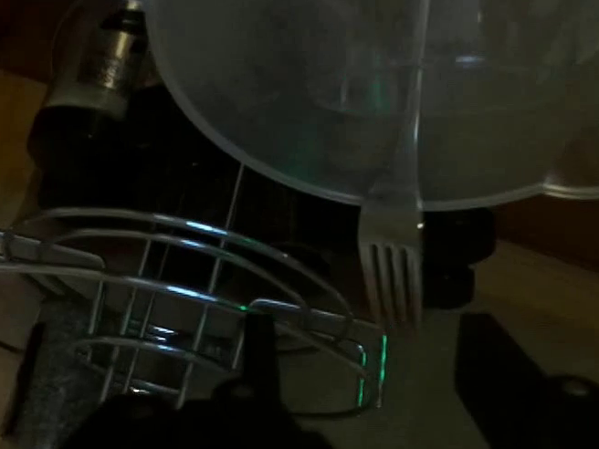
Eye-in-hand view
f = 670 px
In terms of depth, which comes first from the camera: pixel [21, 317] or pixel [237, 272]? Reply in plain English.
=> Pixel [237, 272], it seems.
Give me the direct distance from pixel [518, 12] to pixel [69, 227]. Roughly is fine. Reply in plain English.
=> That's roughly 0.17 meters.
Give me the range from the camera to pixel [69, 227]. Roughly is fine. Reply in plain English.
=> Depth: 0.25 meters.
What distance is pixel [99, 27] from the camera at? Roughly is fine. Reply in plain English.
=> 0.28 meters.
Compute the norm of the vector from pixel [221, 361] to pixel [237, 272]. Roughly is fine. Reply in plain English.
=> About 0.04 meters apart.
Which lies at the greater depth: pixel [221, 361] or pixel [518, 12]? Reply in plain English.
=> That's pixel [221, 361].
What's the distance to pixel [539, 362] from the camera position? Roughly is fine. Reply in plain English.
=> 0.46 meters.
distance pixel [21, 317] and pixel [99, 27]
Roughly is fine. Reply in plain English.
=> Somewhere around 0.17 meters.
